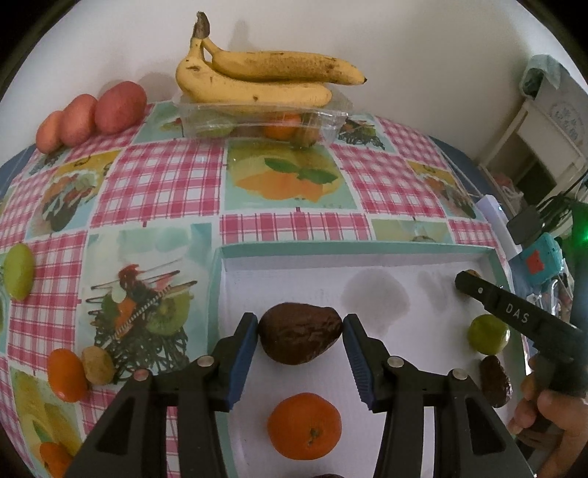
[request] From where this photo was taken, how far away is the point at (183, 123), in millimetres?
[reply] Around 169 mm.
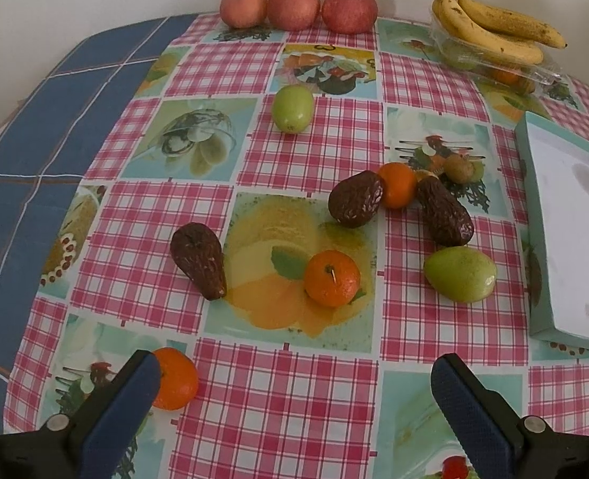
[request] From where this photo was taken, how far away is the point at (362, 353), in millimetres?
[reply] Around 196 mm.
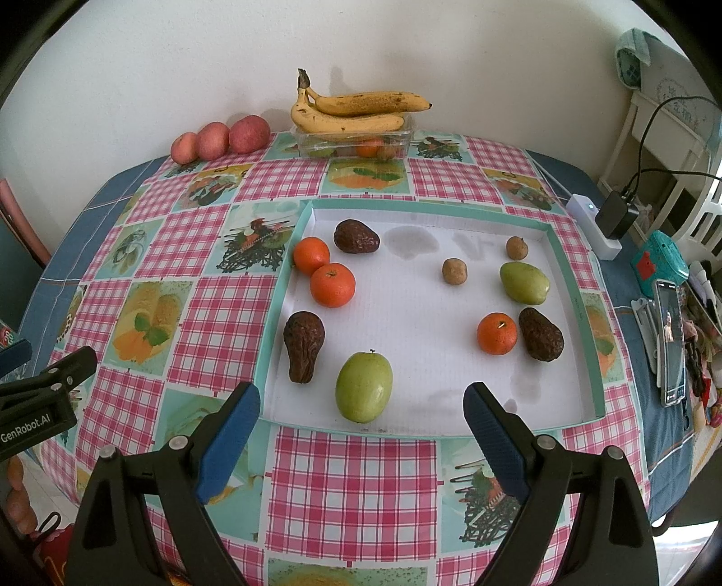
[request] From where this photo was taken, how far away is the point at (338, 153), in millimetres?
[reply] Around 370 mm.
